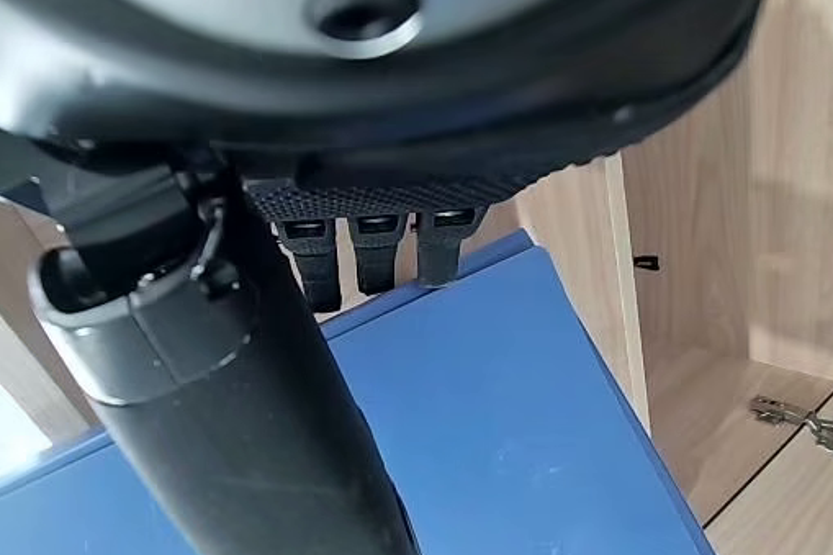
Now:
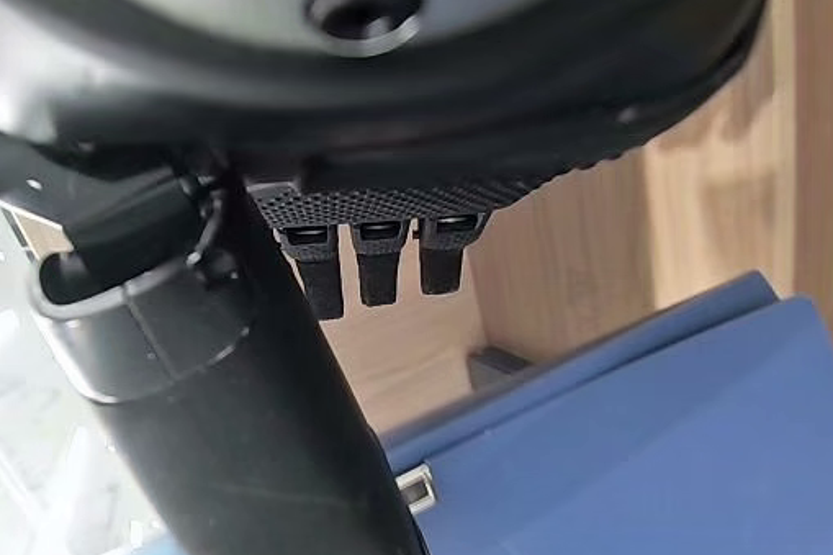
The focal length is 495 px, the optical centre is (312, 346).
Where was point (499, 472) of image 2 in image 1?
hidden
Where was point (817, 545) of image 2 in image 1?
[593, 384]
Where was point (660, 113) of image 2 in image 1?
on the gripper
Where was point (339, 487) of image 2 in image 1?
on the gripper
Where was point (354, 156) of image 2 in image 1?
on the gripper
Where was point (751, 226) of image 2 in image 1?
hidden
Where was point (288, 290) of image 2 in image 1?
on the gripper
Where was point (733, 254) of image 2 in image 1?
hidden
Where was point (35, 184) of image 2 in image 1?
on the gripper
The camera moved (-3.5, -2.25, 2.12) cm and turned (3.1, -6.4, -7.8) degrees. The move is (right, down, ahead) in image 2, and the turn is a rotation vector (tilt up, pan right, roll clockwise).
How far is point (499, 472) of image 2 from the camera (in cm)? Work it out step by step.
Match in image 1: hidden, so can't triangulate
Depth ≈ 13.9 cm
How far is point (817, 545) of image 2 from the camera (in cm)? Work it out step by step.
Match in image 1: (593, 384)
Lens distortion: small
Without the rotation = (593, 384) rotated by (-3.1, 6.4, 7.8) degrees = (663, 460)
Disparity in x = 663 − 817 = -154 px
Pixels from centre = 663 − 312 = 351 px
Depth = (focal length × move right − pixels from centre × move ahead) ÷ disparity = (495 × (-3.5) − 351 × 2.12) ÷ (-154) = (-1732.5 − 744.12) ÷ (-154) = -2476.62 ÷ (-154) = 16.1 cm
